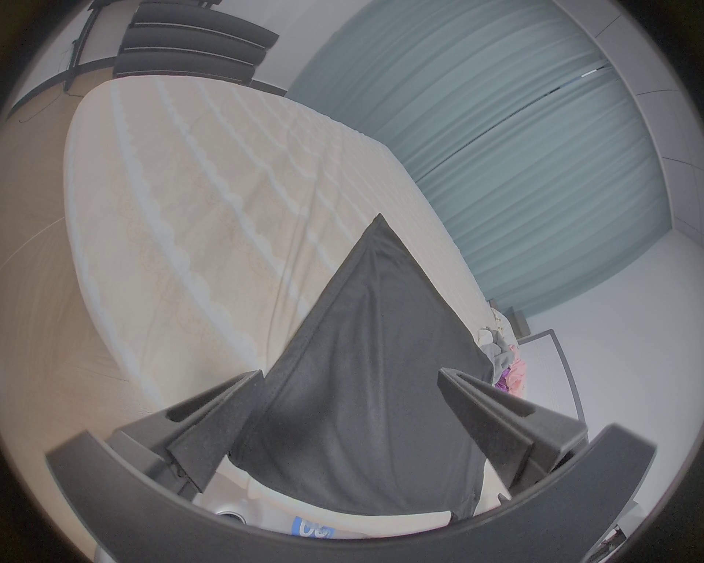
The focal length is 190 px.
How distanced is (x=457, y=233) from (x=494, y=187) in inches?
19.23

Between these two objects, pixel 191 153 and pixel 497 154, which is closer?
pixel 191 153

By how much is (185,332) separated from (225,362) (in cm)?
3.6

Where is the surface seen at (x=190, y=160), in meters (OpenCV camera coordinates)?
(-0.173, -0.131, 0.147)

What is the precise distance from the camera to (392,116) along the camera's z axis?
1.258 meters

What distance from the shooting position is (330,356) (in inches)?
7.08

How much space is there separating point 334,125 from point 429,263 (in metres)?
0.584

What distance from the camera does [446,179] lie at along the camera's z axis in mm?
1317

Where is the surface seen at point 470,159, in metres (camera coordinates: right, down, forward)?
(0.931, -0.943, 1.166)

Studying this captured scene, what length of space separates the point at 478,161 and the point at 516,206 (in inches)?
18.38

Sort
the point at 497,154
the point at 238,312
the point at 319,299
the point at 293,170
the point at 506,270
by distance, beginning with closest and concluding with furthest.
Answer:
the point at 238,312, the point at 319,299, the point at 293,170, the point at 497,154, the point at 506,270

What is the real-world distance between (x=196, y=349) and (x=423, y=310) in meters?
0.358

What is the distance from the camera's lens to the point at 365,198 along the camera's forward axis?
41.8cm

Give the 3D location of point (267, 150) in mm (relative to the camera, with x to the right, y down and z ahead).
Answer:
(-128, -204, 247)

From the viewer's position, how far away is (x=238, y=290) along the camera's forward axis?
5.80 inches

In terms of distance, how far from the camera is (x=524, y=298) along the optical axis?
4.807 ft

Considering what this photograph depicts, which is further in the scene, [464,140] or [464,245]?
[464,245]

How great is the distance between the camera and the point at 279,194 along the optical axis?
226 mm

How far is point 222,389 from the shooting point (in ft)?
0.218

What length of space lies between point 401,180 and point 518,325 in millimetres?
1762

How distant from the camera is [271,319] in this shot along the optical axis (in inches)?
6.24

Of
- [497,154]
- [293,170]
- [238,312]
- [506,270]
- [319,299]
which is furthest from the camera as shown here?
[506,270]

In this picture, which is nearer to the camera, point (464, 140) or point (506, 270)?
point (464, 140)
